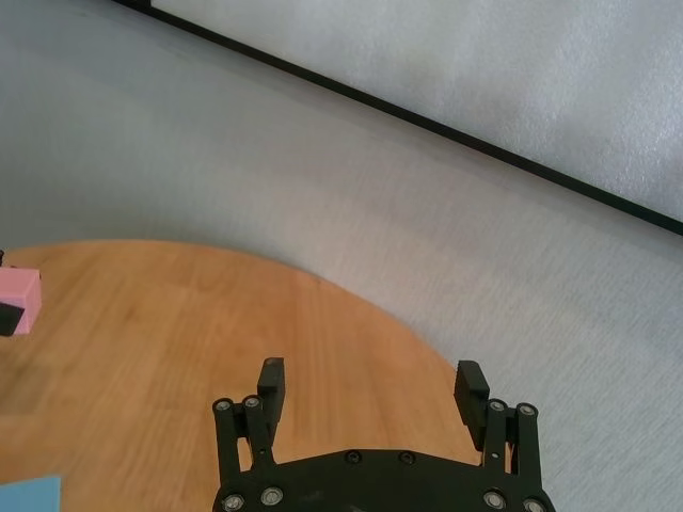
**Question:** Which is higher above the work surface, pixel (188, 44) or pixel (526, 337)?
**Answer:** Pixel (188, 44) is higher.

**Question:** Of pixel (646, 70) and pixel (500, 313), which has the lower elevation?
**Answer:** Pixel (500, 313) is lower.

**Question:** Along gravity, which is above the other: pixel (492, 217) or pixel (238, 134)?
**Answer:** It's pixel (492, 217).

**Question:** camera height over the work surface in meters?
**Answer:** It's 0.281 meters up.

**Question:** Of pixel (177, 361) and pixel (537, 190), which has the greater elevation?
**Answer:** It's pixel (537, 190).

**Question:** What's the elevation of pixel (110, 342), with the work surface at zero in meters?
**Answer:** It's 0.000 meters up.

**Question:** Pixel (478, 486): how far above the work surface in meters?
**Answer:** It's 0.202 meters up.

